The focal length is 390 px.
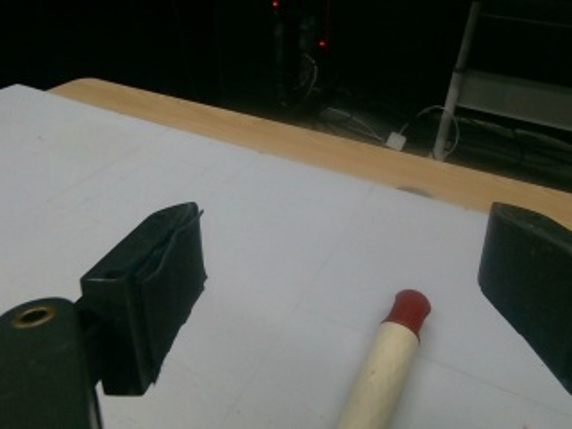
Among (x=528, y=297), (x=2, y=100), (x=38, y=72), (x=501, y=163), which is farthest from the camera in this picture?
(x=501, y=163)

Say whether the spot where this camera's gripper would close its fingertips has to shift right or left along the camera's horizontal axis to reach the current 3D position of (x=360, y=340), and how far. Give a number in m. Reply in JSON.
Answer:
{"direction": "right", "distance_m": 0.028}

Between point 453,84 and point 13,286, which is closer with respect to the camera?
point 13,286

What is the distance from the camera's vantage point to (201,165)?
1.240 feet

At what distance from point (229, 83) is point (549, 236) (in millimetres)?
1470

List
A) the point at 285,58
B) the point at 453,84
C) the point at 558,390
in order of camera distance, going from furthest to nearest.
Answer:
the point at 285,58 > the point at 453,84 > the point at 558,390

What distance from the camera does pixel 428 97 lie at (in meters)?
1.57

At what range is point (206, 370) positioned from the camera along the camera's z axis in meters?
0.22

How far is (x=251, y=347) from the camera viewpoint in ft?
0.74

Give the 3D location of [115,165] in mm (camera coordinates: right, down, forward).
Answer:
(-164, -47, 385)

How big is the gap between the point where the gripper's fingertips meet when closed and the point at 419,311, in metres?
0.13

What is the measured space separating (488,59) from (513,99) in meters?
0.18

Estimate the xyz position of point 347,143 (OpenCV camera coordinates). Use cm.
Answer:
(7.1, -8.0, 43.9)

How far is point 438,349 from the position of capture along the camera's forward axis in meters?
0.22

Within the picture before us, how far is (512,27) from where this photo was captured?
1.24 meters

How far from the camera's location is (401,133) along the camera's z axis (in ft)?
5.52

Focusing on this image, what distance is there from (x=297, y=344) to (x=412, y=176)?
0.23m

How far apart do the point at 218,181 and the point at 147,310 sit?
294 millimetres

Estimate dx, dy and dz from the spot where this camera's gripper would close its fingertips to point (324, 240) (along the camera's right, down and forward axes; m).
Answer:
(0.013, 0.013, 0.181)

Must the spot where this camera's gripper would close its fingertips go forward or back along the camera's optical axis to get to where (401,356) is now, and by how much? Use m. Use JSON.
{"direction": "forward", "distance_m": 0.084}

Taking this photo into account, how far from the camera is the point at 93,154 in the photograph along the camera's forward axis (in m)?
0.40

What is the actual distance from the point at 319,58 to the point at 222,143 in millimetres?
1611

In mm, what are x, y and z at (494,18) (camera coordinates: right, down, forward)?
(700, -659, 1255)

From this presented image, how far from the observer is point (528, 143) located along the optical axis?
1708mm

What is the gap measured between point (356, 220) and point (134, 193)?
7.57 inches

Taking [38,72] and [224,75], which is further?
[224,75]

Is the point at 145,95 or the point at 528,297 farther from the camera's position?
the point at 145,95
